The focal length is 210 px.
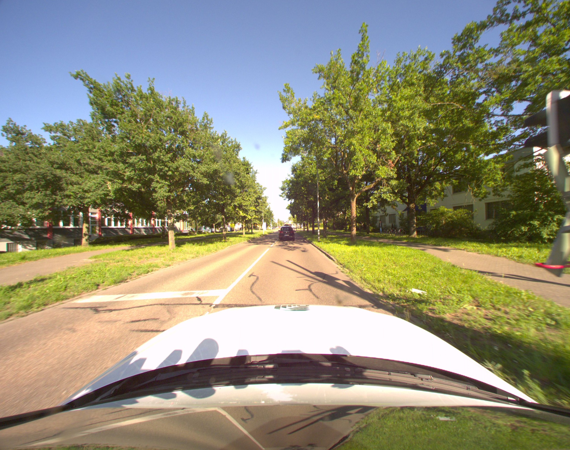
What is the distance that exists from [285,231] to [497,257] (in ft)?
56.1

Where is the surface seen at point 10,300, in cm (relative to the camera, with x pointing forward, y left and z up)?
(468, 611, -166)

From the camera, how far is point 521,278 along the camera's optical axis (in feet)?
18.6

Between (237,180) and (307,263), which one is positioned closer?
(307,263)

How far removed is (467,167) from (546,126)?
1858 centimetres

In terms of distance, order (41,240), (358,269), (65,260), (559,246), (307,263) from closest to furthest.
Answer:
(559,246) → (358,269) → (307,263) → (65,260) → (41,240)

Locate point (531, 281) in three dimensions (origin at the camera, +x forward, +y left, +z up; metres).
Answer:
(5.36, -6.09, -1.43)

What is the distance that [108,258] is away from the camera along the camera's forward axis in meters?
11.5

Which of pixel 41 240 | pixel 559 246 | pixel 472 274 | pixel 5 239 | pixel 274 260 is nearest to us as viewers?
pixel 559 246

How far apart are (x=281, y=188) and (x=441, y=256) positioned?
789 inches

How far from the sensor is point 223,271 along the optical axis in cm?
757

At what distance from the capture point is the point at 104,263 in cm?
953

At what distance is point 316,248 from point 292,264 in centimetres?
727

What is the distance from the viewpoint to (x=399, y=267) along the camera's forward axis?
728 centimetres

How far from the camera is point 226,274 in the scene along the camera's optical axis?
702 cm

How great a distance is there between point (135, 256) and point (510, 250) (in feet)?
62.3

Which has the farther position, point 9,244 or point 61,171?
point 9,244

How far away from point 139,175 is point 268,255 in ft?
26.7

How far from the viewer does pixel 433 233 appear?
22863mm

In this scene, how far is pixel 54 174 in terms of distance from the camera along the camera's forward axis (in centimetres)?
1298

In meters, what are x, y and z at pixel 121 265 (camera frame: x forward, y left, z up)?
(9.38, 7.35, -1.82)

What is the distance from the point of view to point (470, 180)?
48.9 feet

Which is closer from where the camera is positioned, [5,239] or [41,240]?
[5,239]
